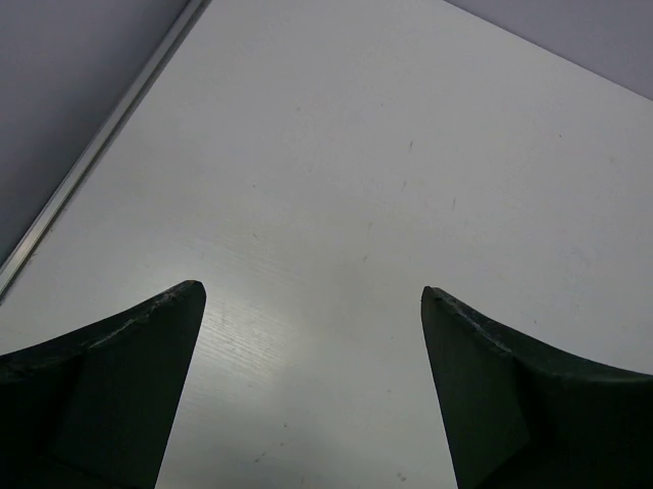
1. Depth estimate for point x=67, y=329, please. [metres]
Roughly 0.348 m.
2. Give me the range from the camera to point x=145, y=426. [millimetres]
Roughly 105 mm.
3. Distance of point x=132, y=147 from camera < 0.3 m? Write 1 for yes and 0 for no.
0
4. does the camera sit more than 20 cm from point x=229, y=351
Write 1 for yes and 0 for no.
1
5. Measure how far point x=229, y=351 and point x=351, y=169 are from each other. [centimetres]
Roughly 23.6 cm.
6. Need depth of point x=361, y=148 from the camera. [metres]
Roughly 0.468 m.
